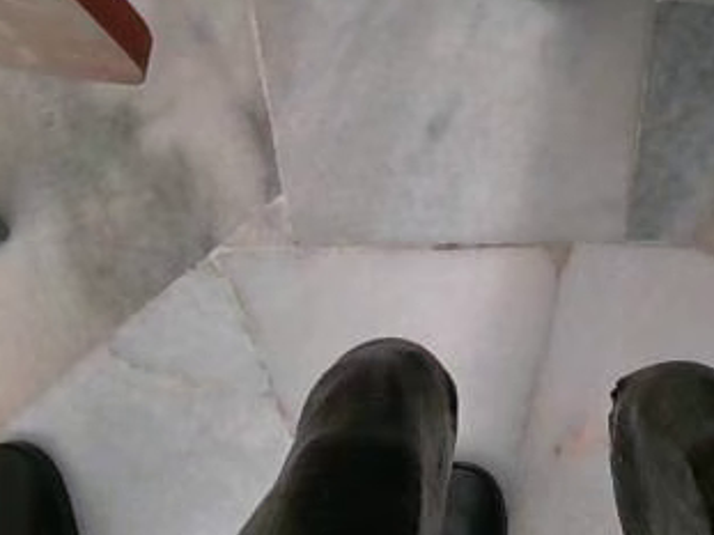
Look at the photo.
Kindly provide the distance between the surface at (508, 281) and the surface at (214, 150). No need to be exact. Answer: 23 cm
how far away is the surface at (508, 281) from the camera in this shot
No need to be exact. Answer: 65 cm
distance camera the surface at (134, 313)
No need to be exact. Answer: 68 cm
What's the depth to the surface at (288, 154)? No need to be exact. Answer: 68 cm
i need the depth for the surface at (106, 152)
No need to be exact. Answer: 70 cm
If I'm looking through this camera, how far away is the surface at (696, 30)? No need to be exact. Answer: 64 cm
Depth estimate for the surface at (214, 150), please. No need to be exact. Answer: 69 cm
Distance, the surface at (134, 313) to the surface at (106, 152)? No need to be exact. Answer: 12 cm
